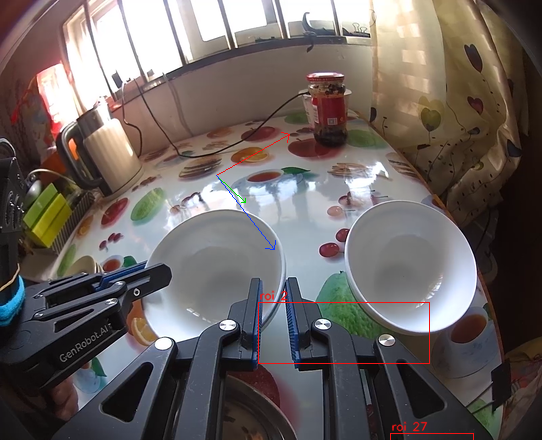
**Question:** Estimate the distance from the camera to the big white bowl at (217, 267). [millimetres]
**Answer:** 171

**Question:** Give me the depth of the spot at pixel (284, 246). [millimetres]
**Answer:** 225

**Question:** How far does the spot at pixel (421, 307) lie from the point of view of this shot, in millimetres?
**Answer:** 126

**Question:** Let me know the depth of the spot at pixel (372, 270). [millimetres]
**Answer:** 154

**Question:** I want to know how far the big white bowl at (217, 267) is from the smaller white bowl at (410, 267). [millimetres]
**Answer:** 170

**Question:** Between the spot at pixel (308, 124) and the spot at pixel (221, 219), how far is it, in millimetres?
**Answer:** 394

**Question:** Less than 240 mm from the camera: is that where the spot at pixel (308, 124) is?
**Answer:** no

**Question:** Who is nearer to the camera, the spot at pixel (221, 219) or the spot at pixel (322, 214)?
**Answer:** spot at pixel (221, 219)

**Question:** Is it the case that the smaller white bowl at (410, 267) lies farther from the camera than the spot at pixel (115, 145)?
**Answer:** no

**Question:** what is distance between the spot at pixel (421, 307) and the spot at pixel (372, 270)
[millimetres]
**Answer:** 55

